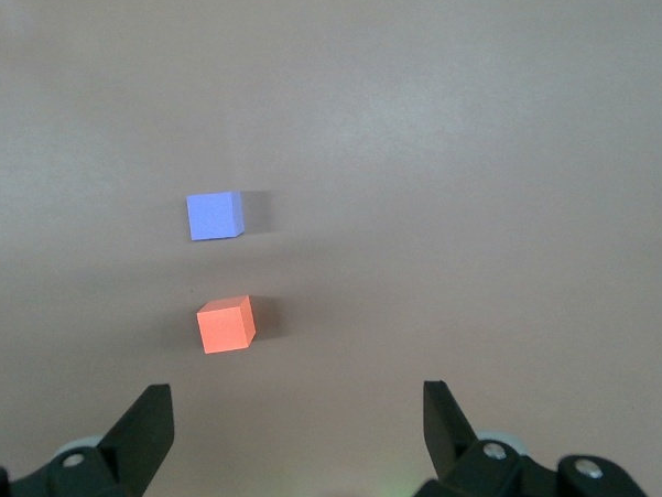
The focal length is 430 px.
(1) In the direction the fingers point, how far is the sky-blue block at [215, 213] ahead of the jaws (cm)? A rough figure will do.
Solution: about 42 centimetres
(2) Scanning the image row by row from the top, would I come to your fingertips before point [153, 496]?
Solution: yes
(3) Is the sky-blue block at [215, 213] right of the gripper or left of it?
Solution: left
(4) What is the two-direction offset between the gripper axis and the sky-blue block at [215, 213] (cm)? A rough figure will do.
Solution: 13 centimetres to the left, 4 centimetres up
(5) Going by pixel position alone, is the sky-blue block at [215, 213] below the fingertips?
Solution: no
